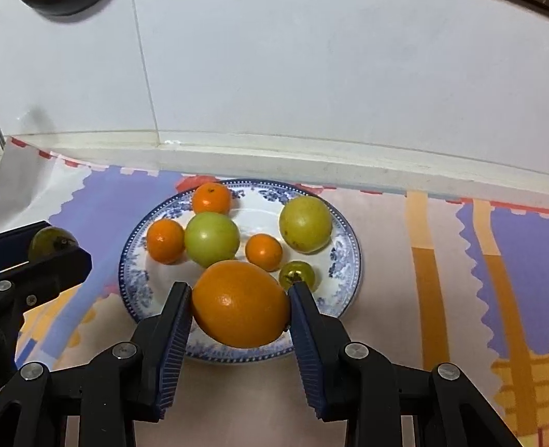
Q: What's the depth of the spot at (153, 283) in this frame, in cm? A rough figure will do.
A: It's 26 centimetres away.
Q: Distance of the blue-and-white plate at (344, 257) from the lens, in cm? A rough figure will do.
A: That's 28 centimetres.
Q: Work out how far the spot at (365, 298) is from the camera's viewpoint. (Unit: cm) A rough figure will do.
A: Estimated at 26 centimetres.
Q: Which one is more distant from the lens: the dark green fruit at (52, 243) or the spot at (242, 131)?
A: It's the spot at (242, 131).
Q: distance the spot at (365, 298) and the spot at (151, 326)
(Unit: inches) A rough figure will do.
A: Just about 8 inches.
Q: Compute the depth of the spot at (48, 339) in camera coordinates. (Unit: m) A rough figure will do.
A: Roughly 0.21 metres.
